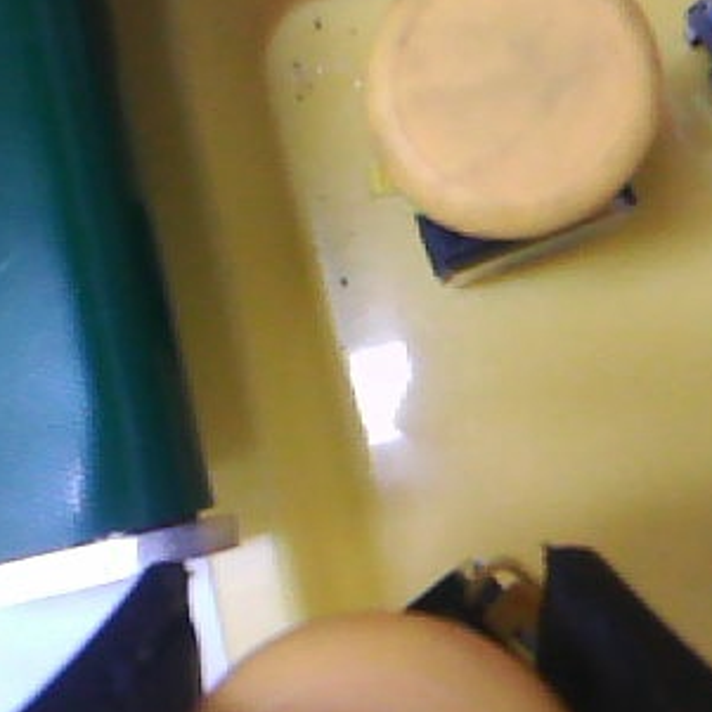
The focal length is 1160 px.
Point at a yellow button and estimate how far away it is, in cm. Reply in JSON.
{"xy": [514, 67], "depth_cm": 14.7}
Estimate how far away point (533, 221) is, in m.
0.147
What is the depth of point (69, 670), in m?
0.093
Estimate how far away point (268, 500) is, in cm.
19.6
